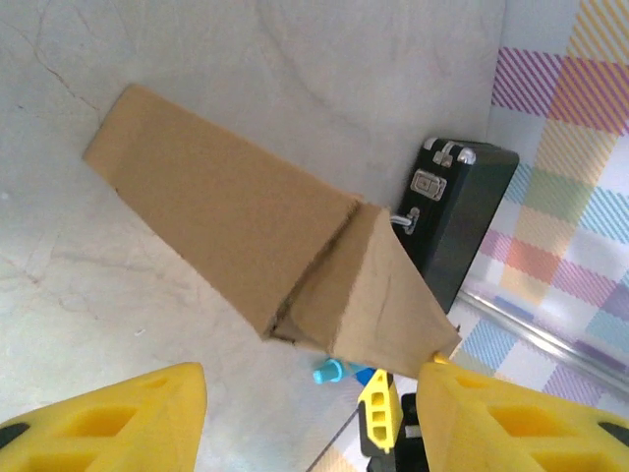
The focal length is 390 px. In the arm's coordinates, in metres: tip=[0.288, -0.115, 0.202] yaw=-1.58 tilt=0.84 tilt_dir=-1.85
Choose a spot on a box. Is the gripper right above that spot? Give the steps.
Box: at (226, 216)
Where the gripper would land: (41, 157)
Error right in the picture ≈ 0.027 m
Error up in the picture ≈ 0.004 m
Picture right, in the arm's axes = (cos(yaw), sin(yaw)) = (cos(-1.58), sin(-1.58)) = (-0.009, -1.000)
Picture up, in the arm's axes = (-sin(yaw), cos(yaw)) = (1.000, -0.009)
Move = error right · picture right + error up · picture up = 0.027 · (-0.009, -1.000) + 0.004 · (1.000, -0.009) = (0.004, -0.027) m
Goal = tip + move = (0.288, -0.115) + (0.004, -0.027) = (0.292, -0.142) m
Distance to move = √(0.004² + (-0.027)²) = 0.027 m
Lined up (within 0.02 m)? 0.027 ≥ 0.02, so no
